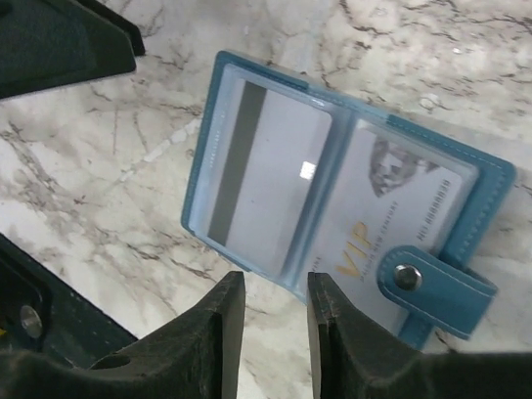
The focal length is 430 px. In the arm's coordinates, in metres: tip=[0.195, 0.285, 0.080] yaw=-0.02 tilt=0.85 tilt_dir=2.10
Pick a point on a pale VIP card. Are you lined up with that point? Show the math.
Pale VIP card: pixel (398, 195)
Going straight down, the gripper lands at: (339, 249)
Gap right in the picture ~ 0.027 m
Gap up in the picture ~ 0.027 m
Picture right, in the arm's axes = (cos(yaw), sin(yaw)) = (cos(-0.02), sin(-0.02)) = (1.000, -0.020)
Picture up, in the arm's axes = (-sin(yaw), cos(yaw)) = (0.020, 1.000)
Move = gap right * picture right + gap up * picture up = 0.027 * (1.000, -0.020) + 0.027 * (0.020, 1.000) = (0.028, 0.026) m
New position = tip + move = (0.195, 0.285) + (0.028, 0.026) = (0.223, 0.311) m
Distance to move = sqrt(0.028**2 + 0.026**2) = 0.038 m
Lined up (within 0.02 m)? 0.038 >= 0.02, so no
